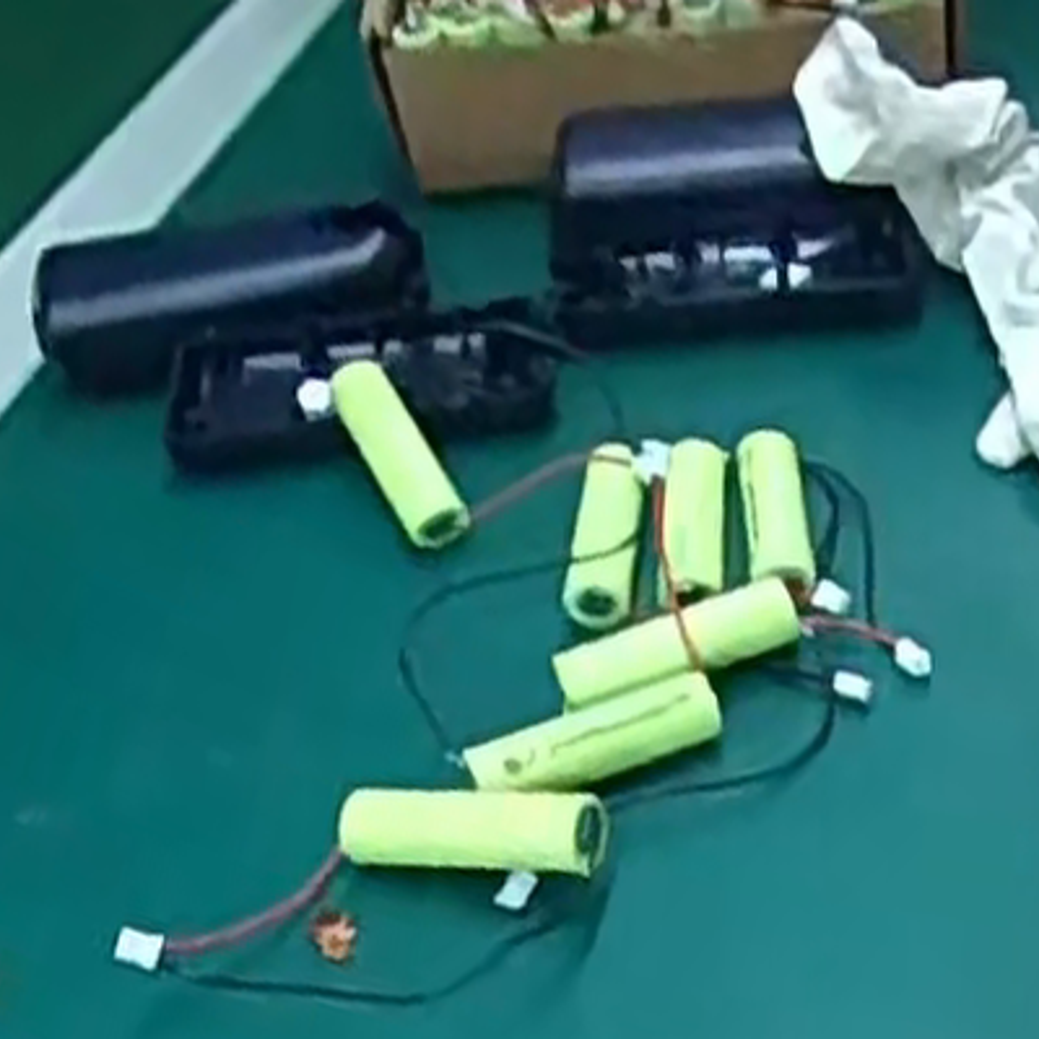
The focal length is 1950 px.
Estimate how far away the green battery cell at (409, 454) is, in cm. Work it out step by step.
Edge pixels: (344, 365), (449, 543)
Actual size ≈ 4.8 cm
Size in the image = √((449 - 344)² + (543 - 365)²) = 207 px
Depth = focal length × actual size / size in the image = 1950 × 4.8 / 207 = 45.2 cm
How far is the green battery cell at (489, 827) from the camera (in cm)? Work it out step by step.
Edge pixels: (336, 822), (607, 836)
Actual size ≈ 5.1 cm
Size in the image = √((607 - 336)² + (836 - 822)²) = 271 px
Depth = focal length × actual size / size in the image = 1950 × 5.1 / 271 = 36.7 cm
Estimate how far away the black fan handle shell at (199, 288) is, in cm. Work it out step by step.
Edge pixels: (35, 328), (425, 263)
Actual size ≈ 10.3 cm
Size in the image = √((425 - 35)² + (328 - 263)²) = 395 px
Depth = focal length × actual size / size in the image = 1950 × 10.3 / 395 = 50.8 cm
